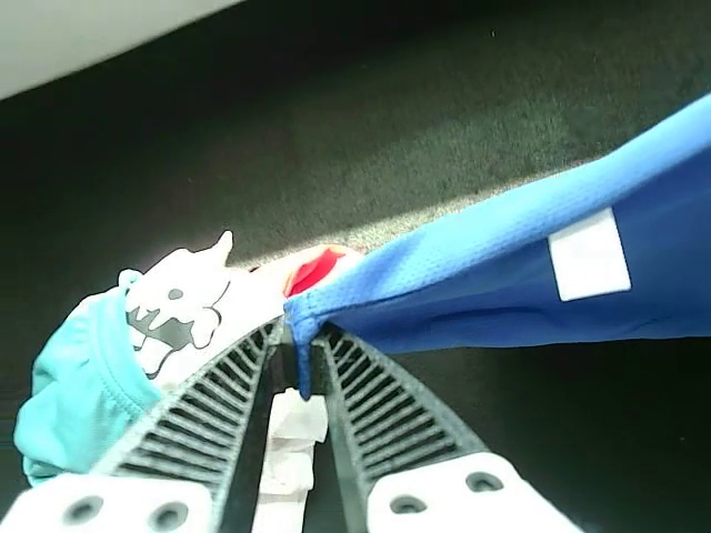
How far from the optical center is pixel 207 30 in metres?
0.496

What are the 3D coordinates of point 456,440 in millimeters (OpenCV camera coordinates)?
(20, 32, 88)

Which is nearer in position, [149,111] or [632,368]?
[632,368]

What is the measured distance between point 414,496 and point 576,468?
0.924 feet

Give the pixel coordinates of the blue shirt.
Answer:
(478,289)

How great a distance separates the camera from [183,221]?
1.467ft

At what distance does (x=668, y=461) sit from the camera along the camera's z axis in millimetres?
294

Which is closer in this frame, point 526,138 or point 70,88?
point 526,138

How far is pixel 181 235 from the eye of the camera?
0.443 meters

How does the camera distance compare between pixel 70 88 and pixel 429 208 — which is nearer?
pixel 429 208

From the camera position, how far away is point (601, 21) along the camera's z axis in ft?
1.218

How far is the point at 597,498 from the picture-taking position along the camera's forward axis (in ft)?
0.977

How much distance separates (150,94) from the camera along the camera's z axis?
49.7 cm

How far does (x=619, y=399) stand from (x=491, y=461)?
275 millimetres

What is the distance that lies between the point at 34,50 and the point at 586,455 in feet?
1.831

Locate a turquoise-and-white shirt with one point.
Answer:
(123, 345)

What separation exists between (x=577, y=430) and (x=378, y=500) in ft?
0.931

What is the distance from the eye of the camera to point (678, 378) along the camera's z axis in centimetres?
30.1

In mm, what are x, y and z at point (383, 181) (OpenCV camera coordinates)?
(32, -60, 397)
